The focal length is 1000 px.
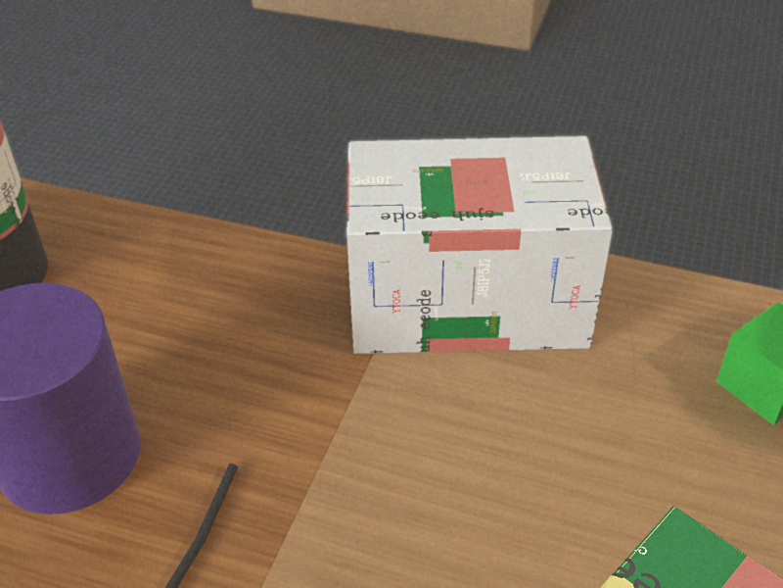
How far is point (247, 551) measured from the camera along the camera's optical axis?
1.306ft

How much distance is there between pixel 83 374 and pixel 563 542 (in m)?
0.197

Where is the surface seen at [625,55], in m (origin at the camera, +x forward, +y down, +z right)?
(2.205, -0.525, 0.516)

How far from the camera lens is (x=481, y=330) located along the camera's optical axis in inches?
18.18

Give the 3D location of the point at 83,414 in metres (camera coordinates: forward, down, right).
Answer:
(0.381, 0.046, -0.117)

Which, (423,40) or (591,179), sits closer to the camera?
(591,179)

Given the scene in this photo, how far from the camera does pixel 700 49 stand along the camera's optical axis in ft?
7.279

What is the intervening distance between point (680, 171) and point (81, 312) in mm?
1677

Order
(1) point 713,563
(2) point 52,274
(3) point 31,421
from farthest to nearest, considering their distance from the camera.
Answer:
(2) point 52,274
(3) point 31,421
(1) point 713,563

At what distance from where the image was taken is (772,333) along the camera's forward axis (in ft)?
1.425

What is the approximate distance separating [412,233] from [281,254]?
0.124 m

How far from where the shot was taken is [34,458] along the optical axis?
0.384 metres

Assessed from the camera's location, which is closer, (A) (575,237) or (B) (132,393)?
(A) (575,237)

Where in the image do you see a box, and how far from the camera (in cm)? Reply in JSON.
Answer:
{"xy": [475, 244], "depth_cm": 42.5}

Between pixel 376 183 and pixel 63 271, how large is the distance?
0.182 m

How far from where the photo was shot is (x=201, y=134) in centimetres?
201.2

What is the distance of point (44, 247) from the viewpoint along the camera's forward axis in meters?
0.530

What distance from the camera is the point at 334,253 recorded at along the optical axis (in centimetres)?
52.4
